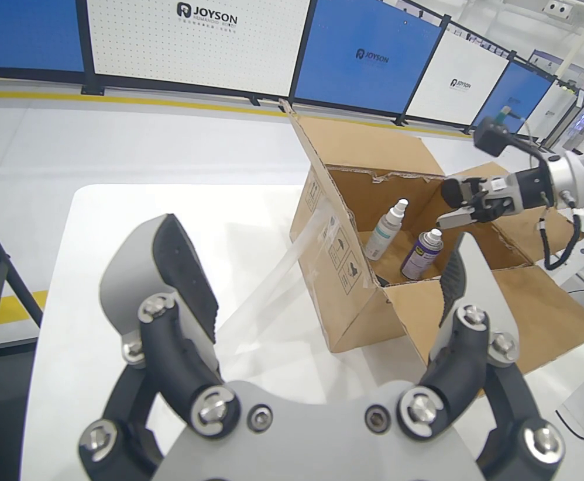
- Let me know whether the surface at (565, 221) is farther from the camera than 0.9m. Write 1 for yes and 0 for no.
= 0
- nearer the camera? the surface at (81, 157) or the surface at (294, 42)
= surface at (81, 157)
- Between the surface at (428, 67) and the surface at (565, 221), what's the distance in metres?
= 3.06
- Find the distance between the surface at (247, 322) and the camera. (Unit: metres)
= 0.41
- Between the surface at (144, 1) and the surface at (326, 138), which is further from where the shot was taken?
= surface at (144, 1)
